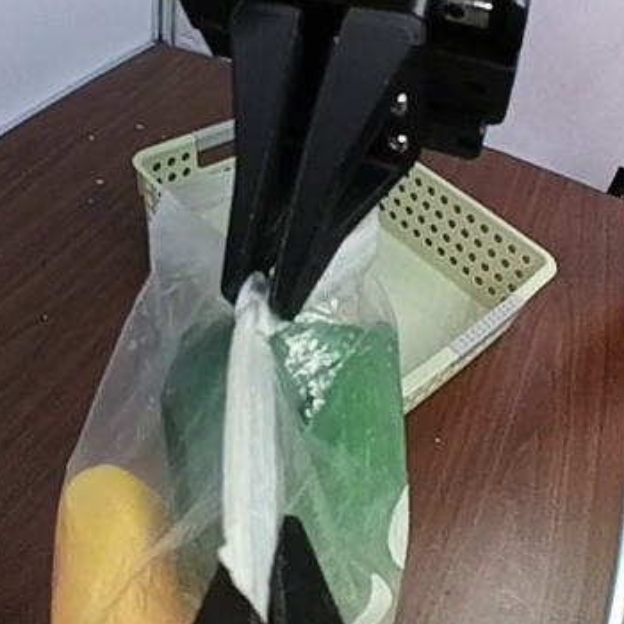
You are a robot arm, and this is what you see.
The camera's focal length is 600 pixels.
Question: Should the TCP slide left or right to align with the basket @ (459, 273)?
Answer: right

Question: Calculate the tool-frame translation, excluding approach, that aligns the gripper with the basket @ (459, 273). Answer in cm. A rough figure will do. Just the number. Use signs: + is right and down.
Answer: (17, 16)

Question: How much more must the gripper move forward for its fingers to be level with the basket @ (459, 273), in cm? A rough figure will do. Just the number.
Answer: 38

